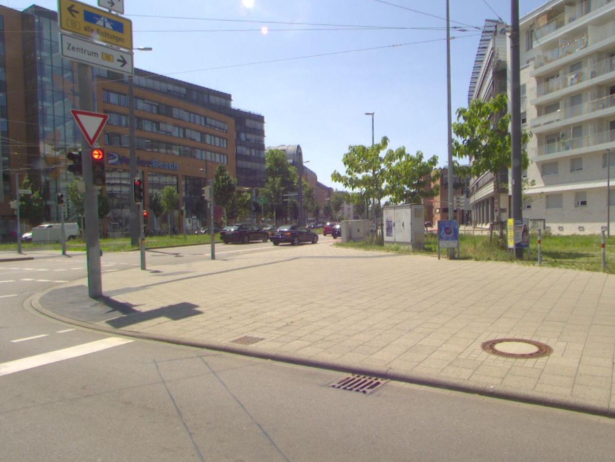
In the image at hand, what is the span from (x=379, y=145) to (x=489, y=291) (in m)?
19.5

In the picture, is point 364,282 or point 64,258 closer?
point 364,282

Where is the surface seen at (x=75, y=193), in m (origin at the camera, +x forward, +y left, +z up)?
(47.40, 22.15, 3.46)

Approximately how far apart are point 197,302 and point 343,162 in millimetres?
19987

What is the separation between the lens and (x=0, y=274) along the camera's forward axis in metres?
16.7

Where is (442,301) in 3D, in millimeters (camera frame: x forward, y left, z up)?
(8280, -2385, -1187)

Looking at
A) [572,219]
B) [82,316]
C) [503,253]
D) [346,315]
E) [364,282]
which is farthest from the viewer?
[572,219]

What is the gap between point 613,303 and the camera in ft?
24.2

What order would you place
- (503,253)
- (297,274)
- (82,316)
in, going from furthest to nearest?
1. (503,253)
2. (297,274)
3. (82,316)

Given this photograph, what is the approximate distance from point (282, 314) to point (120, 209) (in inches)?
3004

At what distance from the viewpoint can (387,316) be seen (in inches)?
288

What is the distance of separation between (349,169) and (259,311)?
60.9 ft

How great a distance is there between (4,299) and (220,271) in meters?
5.76

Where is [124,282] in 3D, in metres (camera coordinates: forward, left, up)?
(13.56, 5.03, -1.37)

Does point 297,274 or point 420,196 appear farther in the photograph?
point 420,196

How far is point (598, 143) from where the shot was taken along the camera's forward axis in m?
39.9

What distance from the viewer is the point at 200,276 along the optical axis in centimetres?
1378

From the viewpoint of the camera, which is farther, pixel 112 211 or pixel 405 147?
pixel 112 211

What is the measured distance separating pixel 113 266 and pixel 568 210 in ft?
133

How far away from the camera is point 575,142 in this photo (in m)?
41.7

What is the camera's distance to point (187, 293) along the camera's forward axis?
1062cm

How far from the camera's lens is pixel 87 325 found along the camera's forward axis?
7.94 meters

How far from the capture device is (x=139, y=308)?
9.13 metres
